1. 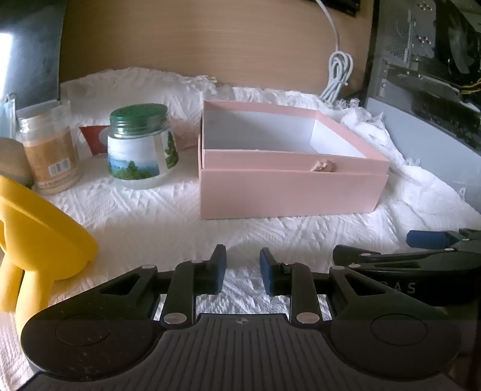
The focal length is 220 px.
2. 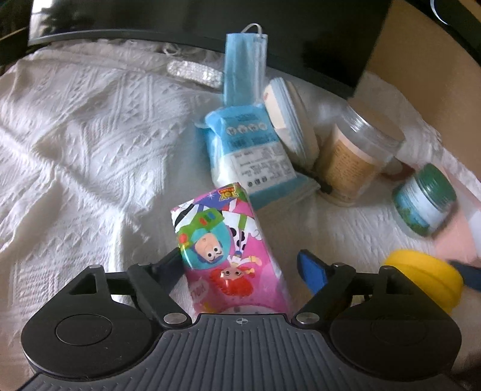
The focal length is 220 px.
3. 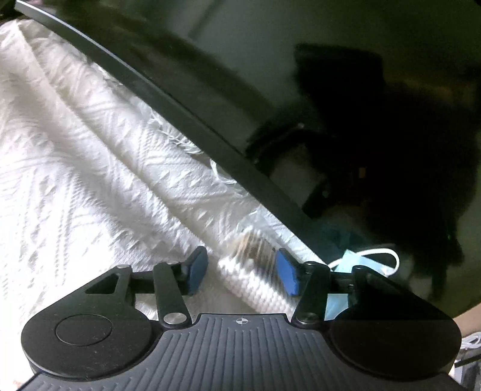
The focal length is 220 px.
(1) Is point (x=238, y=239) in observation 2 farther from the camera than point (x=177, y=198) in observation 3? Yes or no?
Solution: no
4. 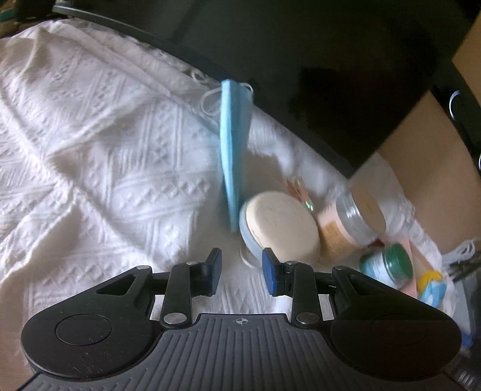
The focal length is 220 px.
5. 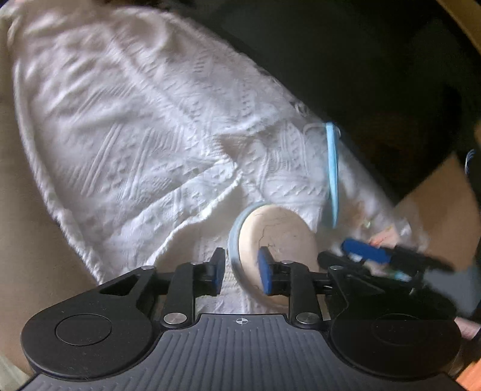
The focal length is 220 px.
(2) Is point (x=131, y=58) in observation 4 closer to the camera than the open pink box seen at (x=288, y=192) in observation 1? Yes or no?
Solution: no
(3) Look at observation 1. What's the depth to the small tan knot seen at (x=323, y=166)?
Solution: approximately 18.9 cm
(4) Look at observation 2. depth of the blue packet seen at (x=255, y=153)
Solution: approximately 18.0 cm
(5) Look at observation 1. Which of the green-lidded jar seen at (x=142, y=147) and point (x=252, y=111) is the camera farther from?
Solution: point (x=252, y=111)
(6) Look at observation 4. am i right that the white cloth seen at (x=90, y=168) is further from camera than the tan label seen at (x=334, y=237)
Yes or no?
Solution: no
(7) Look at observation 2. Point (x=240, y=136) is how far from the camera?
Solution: approximately 18.1 cm
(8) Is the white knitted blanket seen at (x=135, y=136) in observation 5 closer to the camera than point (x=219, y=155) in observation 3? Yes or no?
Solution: no
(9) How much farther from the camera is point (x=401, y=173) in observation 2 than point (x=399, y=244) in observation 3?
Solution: 14.7 cm
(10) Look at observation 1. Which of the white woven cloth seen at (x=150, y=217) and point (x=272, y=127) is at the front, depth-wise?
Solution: the white woven cloth seen at (x=150, y=217)
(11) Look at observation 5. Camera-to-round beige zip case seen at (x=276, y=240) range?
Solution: approximately 17.7 cm
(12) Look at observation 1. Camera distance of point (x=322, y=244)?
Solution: approximately 18.9 cm
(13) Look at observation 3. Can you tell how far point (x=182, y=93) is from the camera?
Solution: approximately 12.6 cm
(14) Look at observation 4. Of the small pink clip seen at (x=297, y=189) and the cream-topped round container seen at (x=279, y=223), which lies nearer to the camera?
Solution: the cream-topped round container
